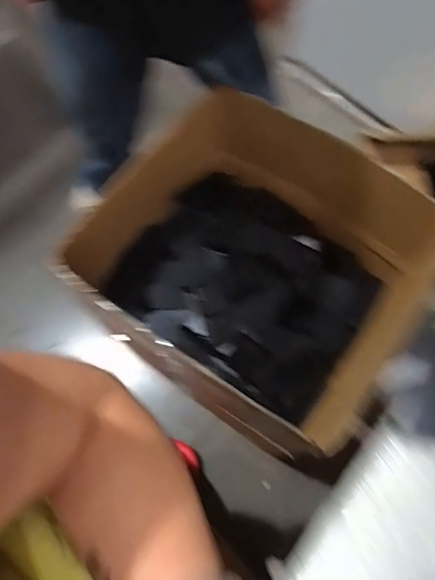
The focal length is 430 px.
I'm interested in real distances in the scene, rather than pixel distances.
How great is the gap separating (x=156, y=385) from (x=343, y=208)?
1.919 feet

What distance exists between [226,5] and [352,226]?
1.582 ft

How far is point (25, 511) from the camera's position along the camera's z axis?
0.883 feet

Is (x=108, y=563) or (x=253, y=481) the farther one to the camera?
(x=253, y=481)

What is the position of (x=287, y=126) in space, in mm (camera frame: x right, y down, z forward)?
(127, -296, 793)

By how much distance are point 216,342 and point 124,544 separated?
0.709 m

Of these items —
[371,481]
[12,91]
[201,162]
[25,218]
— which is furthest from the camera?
[12,91]

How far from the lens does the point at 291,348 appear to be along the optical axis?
3.040 feet

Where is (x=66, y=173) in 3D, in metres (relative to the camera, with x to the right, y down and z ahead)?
(-0.424, -0.327, 1.242)

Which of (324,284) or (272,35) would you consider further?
(272,35)

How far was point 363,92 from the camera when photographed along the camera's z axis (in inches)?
51.74

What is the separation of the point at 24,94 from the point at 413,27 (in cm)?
123.9

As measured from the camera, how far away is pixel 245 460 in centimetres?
118.3

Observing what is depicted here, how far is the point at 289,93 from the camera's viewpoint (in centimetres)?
128.2

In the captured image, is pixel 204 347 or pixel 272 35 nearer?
pixel 204 347

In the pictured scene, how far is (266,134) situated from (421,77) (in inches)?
28.61

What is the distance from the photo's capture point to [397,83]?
1.272 metres

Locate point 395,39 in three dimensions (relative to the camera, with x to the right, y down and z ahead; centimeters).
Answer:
(50.2, -70.4, 122.9)

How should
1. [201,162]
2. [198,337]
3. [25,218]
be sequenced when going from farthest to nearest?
[25,218] → [198,337] → [201,162]

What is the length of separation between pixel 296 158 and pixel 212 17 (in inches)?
11.98

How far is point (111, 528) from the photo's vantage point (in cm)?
21.2

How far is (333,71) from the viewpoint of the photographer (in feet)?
4.305

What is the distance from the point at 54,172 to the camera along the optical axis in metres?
1.240
